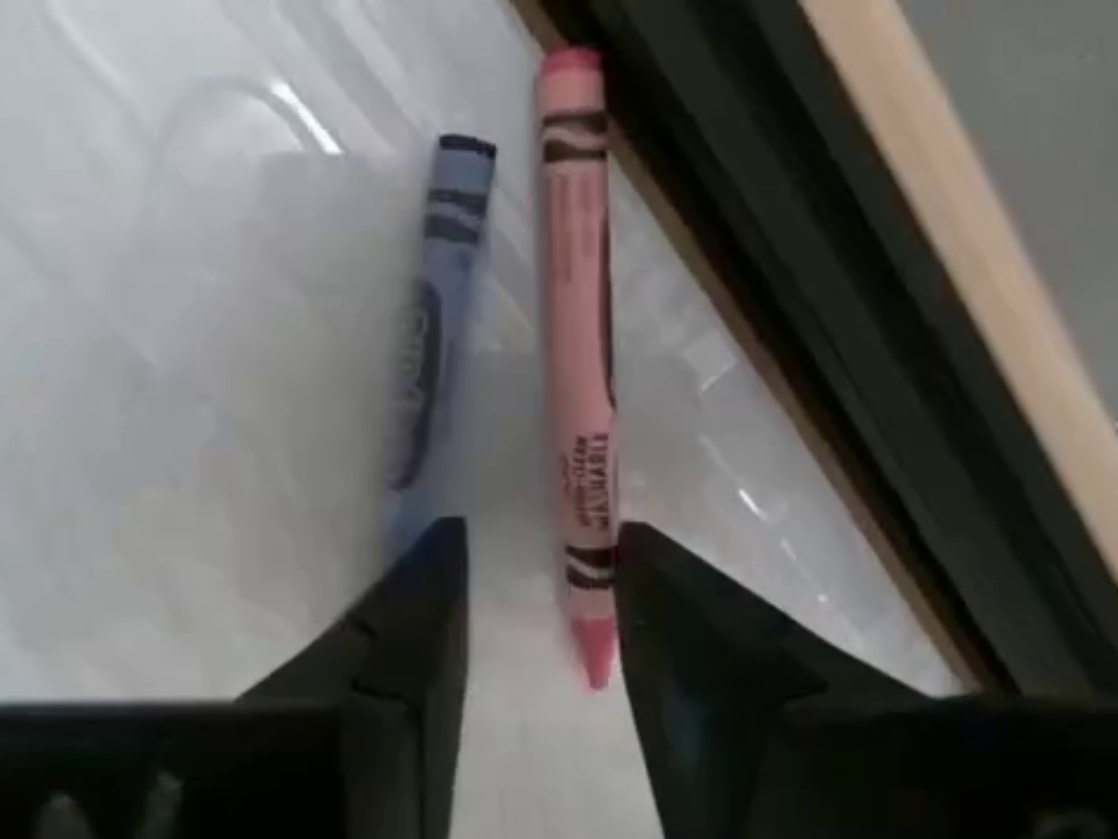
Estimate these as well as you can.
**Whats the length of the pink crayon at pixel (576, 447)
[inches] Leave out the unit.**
3.4

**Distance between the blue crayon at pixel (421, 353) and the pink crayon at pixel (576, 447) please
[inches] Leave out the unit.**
1.0

